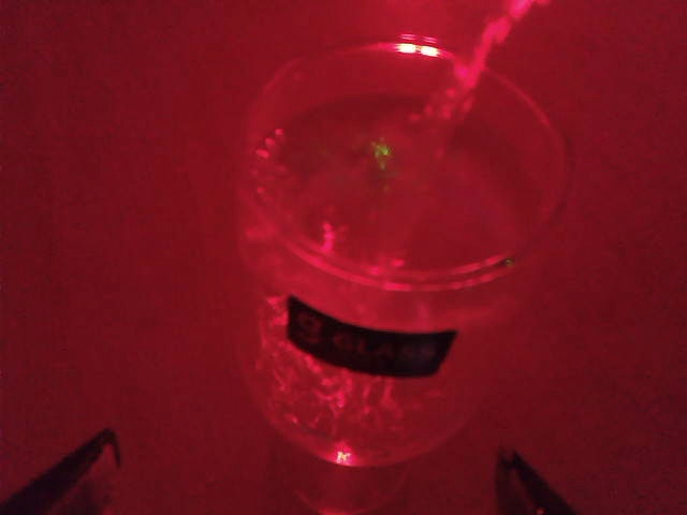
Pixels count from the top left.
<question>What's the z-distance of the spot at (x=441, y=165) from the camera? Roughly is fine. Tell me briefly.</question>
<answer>I'd estimate 38 cm.</answer>
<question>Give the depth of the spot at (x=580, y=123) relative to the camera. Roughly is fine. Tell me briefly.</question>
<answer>Roughly 41 cm.</answer>
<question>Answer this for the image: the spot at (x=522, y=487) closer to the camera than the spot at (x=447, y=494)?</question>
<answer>yes</answer>
